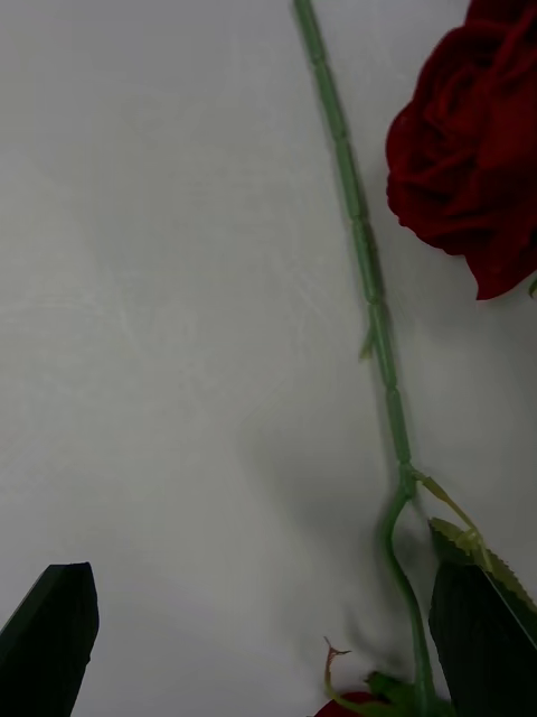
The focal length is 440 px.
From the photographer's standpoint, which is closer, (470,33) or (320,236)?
(470,33)

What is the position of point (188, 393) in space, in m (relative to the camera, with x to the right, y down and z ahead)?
(-0.033, 0.015, 0.185)

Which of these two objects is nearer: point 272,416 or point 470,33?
point 470,33

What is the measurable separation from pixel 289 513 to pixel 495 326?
0.375 feet

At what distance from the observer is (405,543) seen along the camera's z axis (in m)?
0.182

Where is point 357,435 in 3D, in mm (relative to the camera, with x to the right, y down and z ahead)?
(38, 32, 182)

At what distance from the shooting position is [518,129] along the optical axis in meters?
0.119

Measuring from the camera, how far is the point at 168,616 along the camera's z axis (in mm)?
189

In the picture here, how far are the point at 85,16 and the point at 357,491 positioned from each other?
22.7 cm

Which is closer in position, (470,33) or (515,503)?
(470,33)

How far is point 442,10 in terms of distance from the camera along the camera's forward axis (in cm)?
17.2

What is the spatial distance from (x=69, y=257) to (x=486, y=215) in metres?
0.159

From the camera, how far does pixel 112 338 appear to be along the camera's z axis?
0.608ft

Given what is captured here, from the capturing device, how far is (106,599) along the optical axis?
0.191 metres

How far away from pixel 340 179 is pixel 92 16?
12.4cm

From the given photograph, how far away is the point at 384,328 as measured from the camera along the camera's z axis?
178 millimetres

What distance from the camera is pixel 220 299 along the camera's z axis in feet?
0.598

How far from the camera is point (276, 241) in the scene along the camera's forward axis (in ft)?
0.590

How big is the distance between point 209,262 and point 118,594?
0.149 m

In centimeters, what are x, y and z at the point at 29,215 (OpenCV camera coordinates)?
(-10.0, -6.1, 18.5)

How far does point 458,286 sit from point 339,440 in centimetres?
7.9
